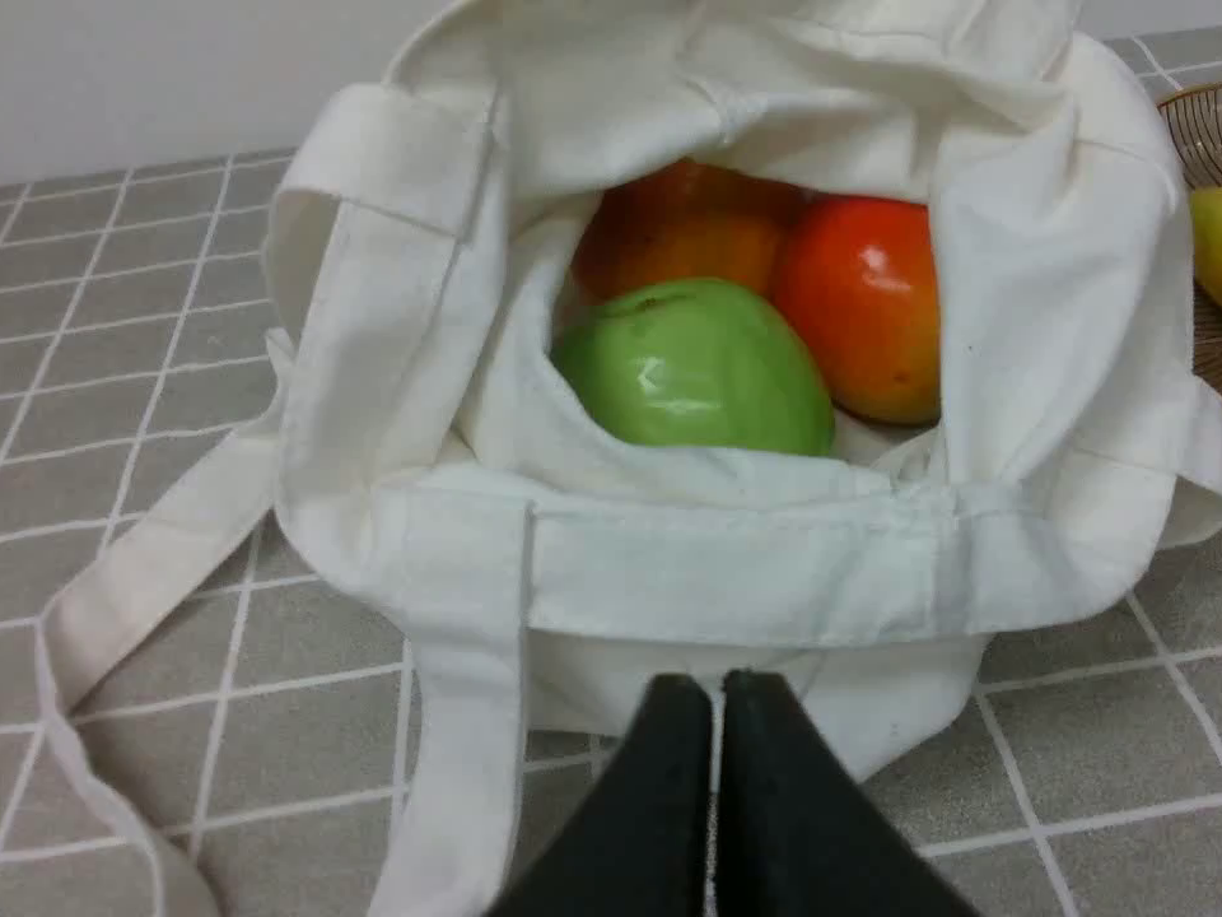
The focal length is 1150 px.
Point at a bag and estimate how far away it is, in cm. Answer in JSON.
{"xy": [581, 562], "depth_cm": 21.2}
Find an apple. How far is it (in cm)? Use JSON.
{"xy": [689, 371], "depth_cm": 25.7}
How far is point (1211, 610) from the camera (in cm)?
29.0
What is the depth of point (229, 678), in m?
0.298
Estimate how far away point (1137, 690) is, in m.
0.274
